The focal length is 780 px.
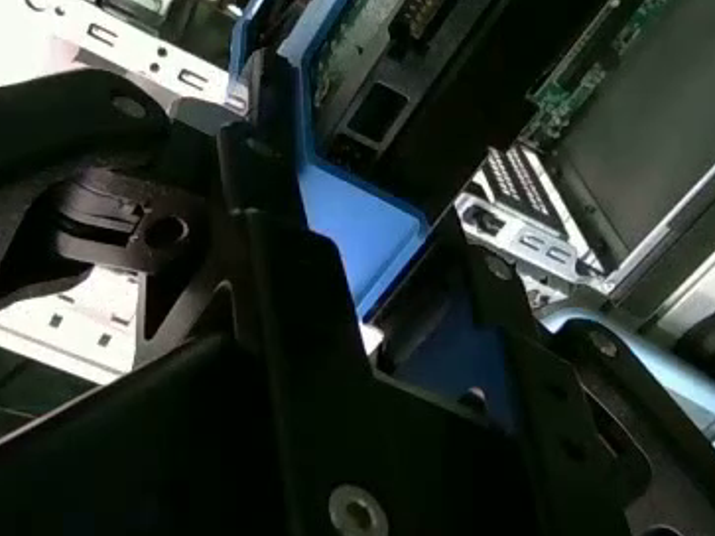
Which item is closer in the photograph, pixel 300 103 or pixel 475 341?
pixel 475 341

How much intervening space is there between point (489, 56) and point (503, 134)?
15 mm

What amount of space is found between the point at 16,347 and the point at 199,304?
0.556 m

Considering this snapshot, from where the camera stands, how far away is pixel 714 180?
13.56 inches

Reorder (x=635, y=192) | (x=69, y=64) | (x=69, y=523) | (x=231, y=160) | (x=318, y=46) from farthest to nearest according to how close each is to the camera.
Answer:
(x=69, y=64) → (x=635, y=192) → (x=318, y=46) → (x=231, y=160) → (x=69, y=523)

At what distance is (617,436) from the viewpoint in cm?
11.8

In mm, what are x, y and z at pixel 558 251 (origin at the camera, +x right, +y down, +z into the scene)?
(88, -8, 356)

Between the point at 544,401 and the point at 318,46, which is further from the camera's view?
the point at 318,46

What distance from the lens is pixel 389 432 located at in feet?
0.257

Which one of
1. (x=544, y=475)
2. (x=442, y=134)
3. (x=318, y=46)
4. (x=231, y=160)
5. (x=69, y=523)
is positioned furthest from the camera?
(x=318, y=46)

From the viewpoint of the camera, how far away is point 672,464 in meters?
0.112

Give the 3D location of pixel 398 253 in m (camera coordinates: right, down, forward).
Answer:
(0.007, -0.003, 0.143)

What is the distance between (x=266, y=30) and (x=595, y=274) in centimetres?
22.9

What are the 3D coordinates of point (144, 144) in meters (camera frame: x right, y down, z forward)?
(-0.029, -0.017, 0.102)

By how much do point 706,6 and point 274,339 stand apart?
1.369 feet

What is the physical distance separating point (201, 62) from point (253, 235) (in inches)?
8.44

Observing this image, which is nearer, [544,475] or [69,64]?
[544,475]

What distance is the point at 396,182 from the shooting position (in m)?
0.141

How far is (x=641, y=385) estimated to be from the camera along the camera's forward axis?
0.124 metres

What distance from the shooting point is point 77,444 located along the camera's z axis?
0.068 meters

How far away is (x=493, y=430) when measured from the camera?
0.097 metres

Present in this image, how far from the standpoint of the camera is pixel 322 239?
0.099 meters

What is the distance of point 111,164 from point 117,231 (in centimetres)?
1.1
